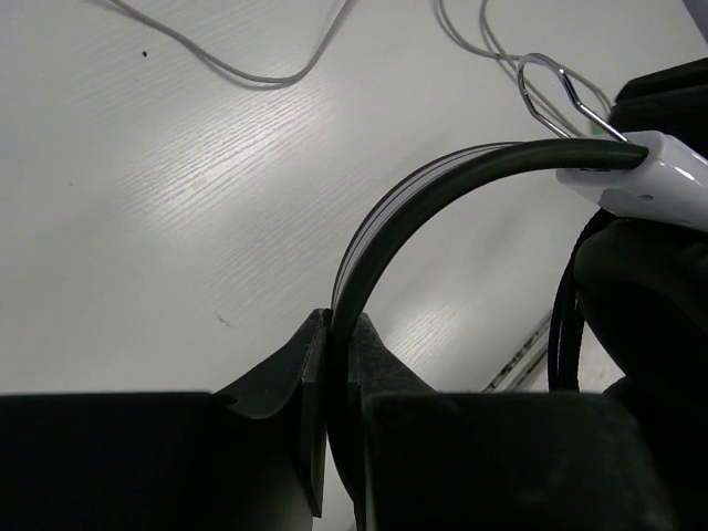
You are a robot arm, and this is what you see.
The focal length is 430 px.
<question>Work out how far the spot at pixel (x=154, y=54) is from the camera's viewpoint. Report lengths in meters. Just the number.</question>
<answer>0.321</answer>
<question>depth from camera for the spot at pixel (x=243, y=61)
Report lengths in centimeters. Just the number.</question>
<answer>34.4</answer>
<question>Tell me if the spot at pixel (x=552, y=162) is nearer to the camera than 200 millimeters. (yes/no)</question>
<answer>yes</answer>
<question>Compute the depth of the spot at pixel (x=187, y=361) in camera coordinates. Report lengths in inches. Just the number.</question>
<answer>12.1</answer>
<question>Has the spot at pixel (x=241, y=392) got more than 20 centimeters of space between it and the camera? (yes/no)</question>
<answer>no</answer>
